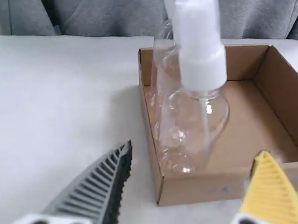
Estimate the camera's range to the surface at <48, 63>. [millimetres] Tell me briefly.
Measured from the camera, the surface at <48, 63> is 346 mm away.
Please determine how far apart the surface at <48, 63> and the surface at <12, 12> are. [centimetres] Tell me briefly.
The distance of the surface at <48, 63> from the surface at <12, 12> is about 13.1 cm.
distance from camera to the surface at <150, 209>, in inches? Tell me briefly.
In camera coordinates, the surface at <150, 209> has a depth of 7.6 in.
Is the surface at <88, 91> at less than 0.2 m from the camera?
no
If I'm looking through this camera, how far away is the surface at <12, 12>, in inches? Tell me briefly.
The distance from the camera to the surface at <12, 12> is 15.1 in.
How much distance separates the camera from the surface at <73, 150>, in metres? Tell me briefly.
The surface at <73, 150> is at a depth of 0.234 m.
